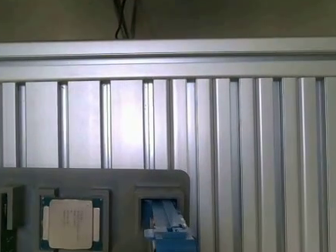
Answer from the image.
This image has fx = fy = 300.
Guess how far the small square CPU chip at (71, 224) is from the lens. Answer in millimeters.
245 millimeters
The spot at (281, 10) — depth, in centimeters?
117.2 centimeters
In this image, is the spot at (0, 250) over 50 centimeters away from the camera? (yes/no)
no
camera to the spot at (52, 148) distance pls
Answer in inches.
10.7 inches
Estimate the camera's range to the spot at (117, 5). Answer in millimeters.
1147 millimeters
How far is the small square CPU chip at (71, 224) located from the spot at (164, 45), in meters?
0.179 meters
